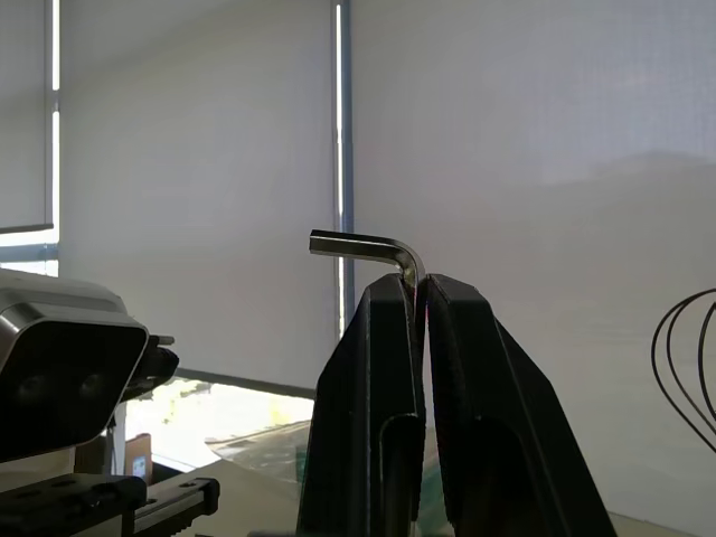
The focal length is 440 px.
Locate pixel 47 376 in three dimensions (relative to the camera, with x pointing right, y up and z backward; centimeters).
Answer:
(-8.6, -3.1, -12.3)

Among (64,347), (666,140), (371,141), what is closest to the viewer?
(64,347)

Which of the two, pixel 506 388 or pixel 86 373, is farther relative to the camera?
pixel 86 373

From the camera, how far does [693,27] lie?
527 millimetres

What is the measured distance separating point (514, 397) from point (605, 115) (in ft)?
2.113

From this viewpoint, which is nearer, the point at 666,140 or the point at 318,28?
the point at 666,140

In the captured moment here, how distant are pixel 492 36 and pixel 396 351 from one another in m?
0.724

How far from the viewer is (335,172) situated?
82.0 cm

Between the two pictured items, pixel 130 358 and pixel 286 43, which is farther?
pixel 286 43

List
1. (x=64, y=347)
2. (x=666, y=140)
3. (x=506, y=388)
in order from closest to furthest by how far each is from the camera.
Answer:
(x=506, y=388), (x=64, y=347), (x=666, y=140)

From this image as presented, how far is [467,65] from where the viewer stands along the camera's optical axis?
685mm

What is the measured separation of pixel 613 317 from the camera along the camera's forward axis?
57.1 cm

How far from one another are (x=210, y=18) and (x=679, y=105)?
883 millimetres

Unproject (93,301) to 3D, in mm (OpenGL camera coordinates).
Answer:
(-85, -11, -145)

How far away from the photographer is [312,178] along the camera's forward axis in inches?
33.14

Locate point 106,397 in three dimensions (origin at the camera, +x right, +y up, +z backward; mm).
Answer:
(-79, -42, -141)

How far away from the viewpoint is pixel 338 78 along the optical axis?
81.0cm

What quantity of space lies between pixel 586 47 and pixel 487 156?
0.188 meters

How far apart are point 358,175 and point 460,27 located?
0.286 m

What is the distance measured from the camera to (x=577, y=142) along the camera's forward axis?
60.1cm

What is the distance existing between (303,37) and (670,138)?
0.636m

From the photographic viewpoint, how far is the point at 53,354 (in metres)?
0.122

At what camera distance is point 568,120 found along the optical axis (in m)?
0.606
